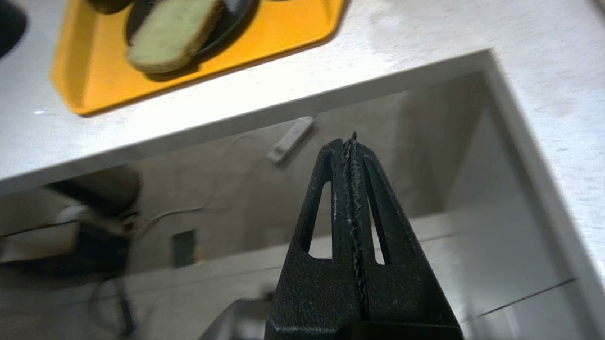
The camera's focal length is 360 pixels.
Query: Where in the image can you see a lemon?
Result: Lemon not found.
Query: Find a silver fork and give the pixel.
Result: Silver fork not visible.
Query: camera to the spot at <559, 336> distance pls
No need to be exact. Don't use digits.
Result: Forty-two centimetres.
